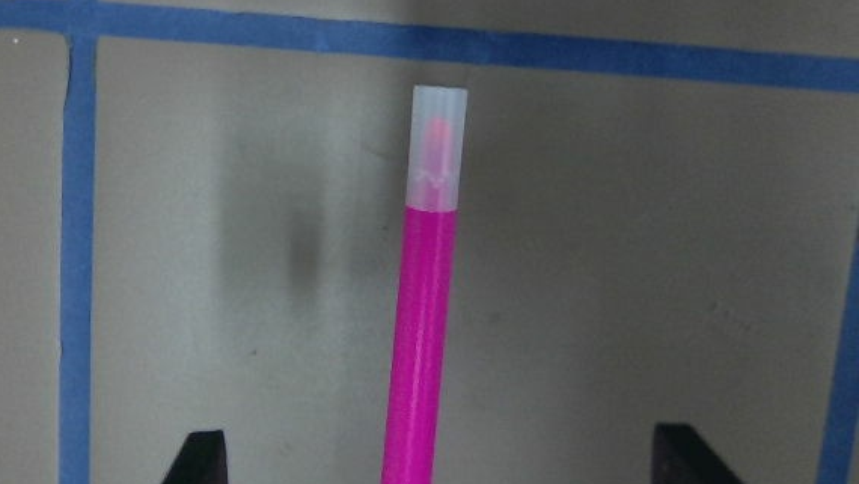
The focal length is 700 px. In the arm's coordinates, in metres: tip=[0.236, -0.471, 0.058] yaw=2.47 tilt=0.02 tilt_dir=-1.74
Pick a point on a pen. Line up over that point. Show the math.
Pen: at (424, 370)
Going straight down, the gripper lands at: (425, 368)
Error right in the picture ≈ 0.000 m
Error up in the picture ≈ 0.000 m
Picture right, in the arm's axes = (cos(yaw), sin(yaw)) = (cos(2.47), sin(2.47)) = (-0.783, 0.622)
Picture up, in the arm's axes = (-sin(yaw), cos(yaw)) = (-0.622, -0.783)
Move = error right · picture right + error up · picture up = 0.000 · (-0.783, 0.622) + 0.000 · (-0.622, -0.783) = (0.000, 0.000) m
Target = tip + move = (0.236, -0.471) + (0.000, 0.000) = (0.236, -0.471) m
Distance to move = √(0.000² + 0.000²) = 0.000 m
Lined up to begin with (within 0.02 m)? 0.000 < 0.02, so yes
